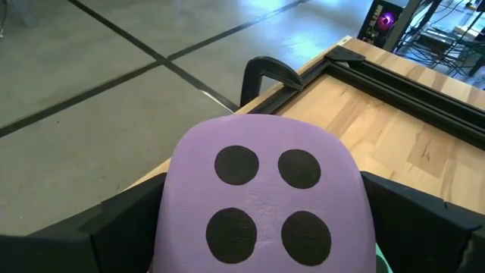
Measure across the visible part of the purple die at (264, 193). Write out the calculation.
Actual span ≈ 7.4 cm
Edges: (163, 193), (365, 193)
Span in pixels = 365 - 163 = 202 px
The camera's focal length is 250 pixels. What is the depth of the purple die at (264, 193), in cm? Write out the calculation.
Distance from the camera = focal length × actual span / span in pixels = 250 × 7.4 / 202 = 9.2 cm
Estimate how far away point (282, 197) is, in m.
0.087
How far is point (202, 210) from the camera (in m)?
0.082
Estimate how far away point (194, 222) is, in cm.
8.0
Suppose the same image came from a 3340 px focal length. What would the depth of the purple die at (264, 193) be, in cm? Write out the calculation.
Distance from the camera = focal length × actual span / span in pixels = 3340 × 7.4 / 202 = 122.4 cm
